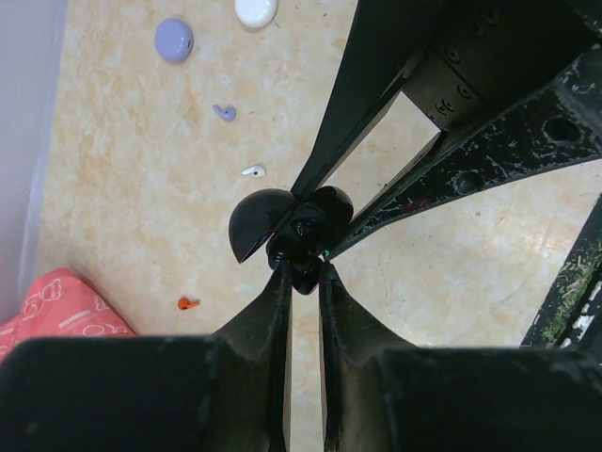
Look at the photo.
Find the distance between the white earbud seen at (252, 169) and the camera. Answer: ~17.5 inches
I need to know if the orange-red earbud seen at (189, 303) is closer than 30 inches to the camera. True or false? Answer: True
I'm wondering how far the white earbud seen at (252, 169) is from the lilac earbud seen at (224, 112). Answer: ~3.0 inches
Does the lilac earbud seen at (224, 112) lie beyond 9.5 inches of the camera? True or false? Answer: True
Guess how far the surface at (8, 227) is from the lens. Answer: ~23.4 inches
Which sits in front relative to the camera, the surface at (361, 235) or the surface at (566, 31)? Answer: The surface at (566, 31)
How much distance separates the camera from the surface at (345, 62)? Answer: ~4.4 inches
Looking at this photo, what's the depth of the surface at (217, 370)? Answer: ~1.6 inches
